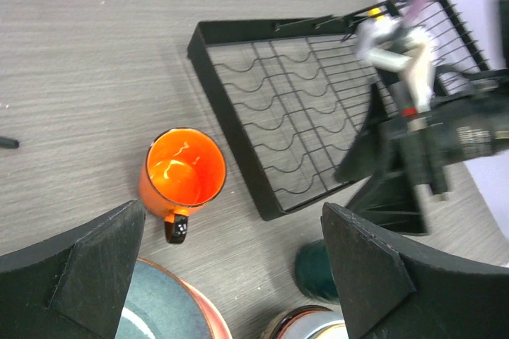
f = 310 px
What distance along the pointing axis separates the jaws from the orange mug @ (184, 169)?
A: 11.4 cm B: 38.0 cm C: 25.4 cm D: 17.0 cm
=> D
My fingers vs the dish rack @ (284, 77): how far apart, left to right?
A: 8.8 cm to the right B: 8.8 cm to the left
=> A
hmm, the orange mug @ (184, 169)... left of my hand or right?
A: left B: right
=> A
How far into the scene is the dish rack @ (284, 77), counting from the camera?
A: 80.1 cm B: 54.6 cm
=> B
